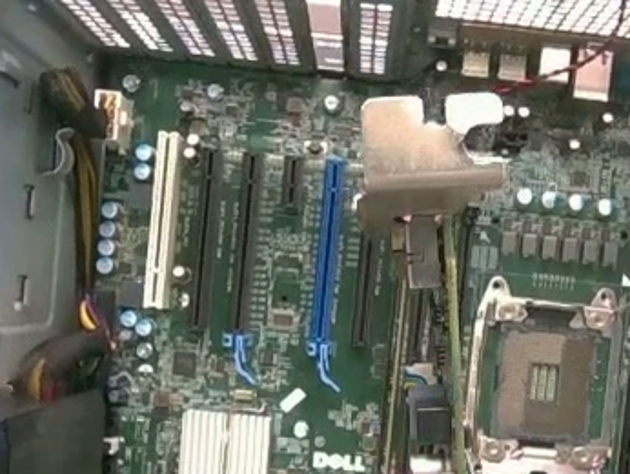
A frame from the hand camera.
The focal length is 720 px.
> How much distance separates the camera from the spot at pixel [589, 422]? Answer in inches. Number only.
13.6
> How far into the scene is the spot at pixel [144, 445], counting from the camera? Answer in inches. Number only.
14.1
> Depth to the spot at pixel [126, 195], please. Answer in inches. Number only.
14.5
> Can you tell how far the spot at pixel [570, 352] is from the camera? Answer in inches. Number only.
13.7
